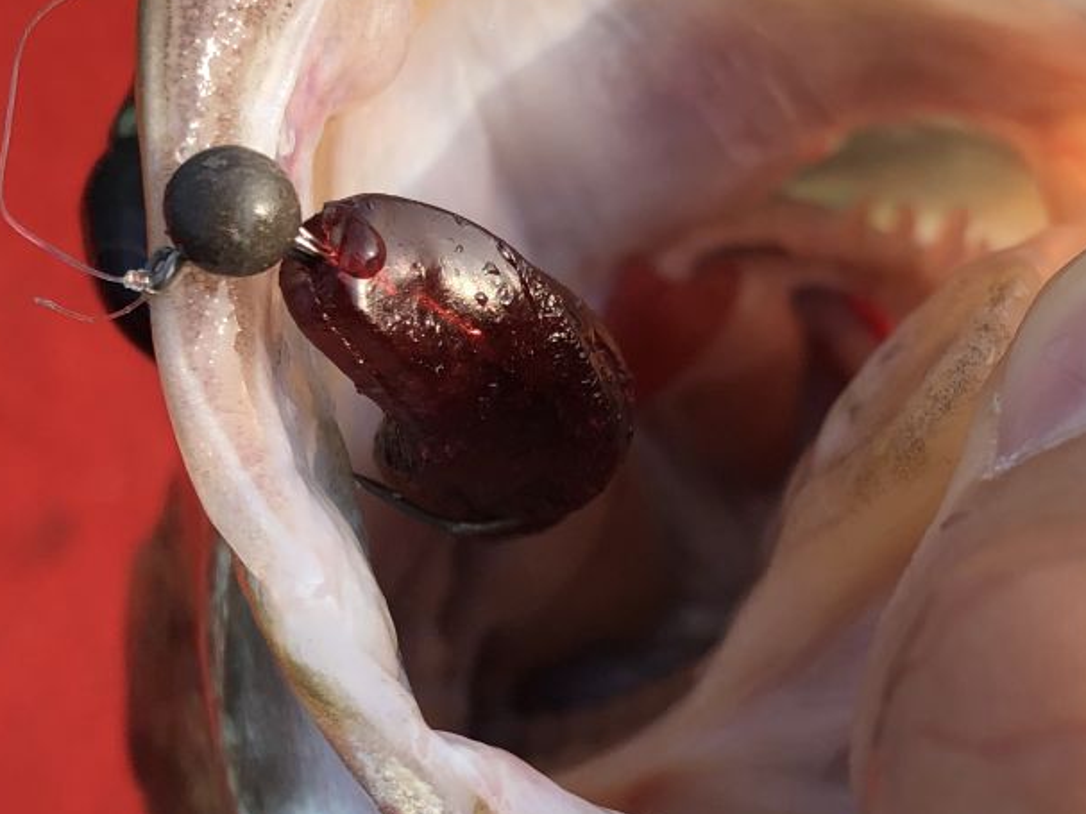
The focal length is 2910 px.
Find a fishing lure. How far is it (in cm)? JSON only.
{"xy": [392, 330], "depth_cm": 10.3}
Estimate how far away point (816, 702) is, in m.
0.122
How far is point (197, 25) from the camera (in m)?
0.102
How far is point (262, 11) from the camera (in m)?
0.104
